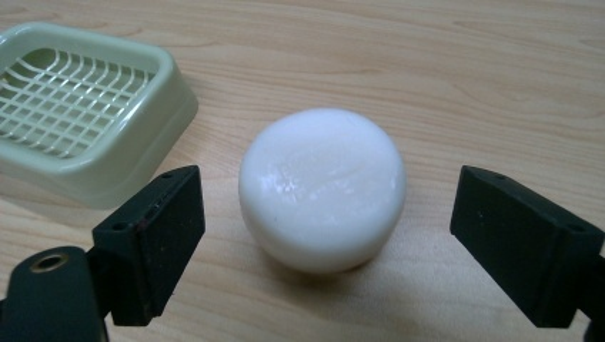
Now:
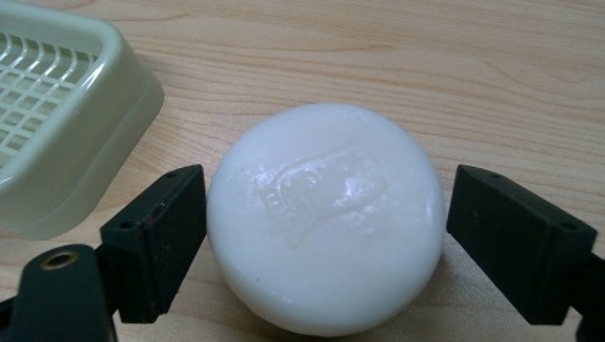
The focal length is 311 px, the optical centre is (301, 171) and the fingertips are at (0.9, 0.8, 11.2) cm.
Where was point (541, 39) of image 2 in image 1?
[497, 67]
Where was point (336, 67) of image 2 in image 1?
[334, 86]
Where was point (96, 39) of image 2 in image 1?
[154, 61]
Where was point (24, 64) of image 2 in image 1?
[93, 79]
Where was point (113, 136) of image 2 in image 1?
[162, 133]
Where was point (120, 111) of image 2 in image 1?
[168, 115]
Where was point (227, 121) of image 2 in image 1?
[248, 125]
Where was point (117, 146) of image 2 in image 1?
[164, 140]
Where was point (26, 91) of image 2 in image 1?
[96, 99]
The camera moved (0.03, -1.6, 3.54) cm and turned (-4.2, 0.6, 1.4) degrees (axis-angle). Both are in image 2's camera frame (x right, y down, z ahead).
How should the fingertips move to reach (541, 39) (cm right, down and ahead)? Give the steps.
Same point in image 1: (497, 67)
Lens distortion: small
Corrected for the turn = (497, 67) rotated by (4.2, -0.6, -1.4) degrees = (495, 37)
Parallax in x = 495 - 541 = -46 px
Pixels from centre = 495 - 301 = 194 px
Depth = (focal length × move right - pixels from centre × move ahead) / parallax = (311 × 0.03 - 194 × 3.54) / (-46) = (9.33 - 686.76) / (-46) = -677.43 / (-46) = 14.7 cm
Right of the camera ≈ 11.5 cm
Down from the camera ≈ -6.4 cm
Offset = (right, down, depth) - fingertips = (11.5, -6.4, 14.7) - (0.9, 0.8, 11.2) = (10.6, -7.2, 3.5) cm
Between the fingers? no
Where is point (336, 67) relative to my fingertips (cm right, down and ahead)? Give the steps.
Same point in image 1: (334, 86)
Lens distortion: small
Corrected for the turn = (334, 86) rotated by (4.2, -0.6, -1.4) degrees = (329, 60)
Parallax in x = 329 - 336 = -7 px, too small to triangulate
Depth by eye ≈ 14.8 cm
Right of the camera = (x - centre x) × depth / focal length = (336 - 301) × 14.8 / 311 = 1.7 cm
Down from the camera = (y - centre y) × depth / focal length = (67 - 171) × 14.8 / 311 = -4.9 cm
Offset = (right, down, depth) - fingertips = (1.7, -4.9, 14.8) - (0.9, 0.8, 11.2) = (0.8, -5.7, 3.6) cm
Between the fingers? no
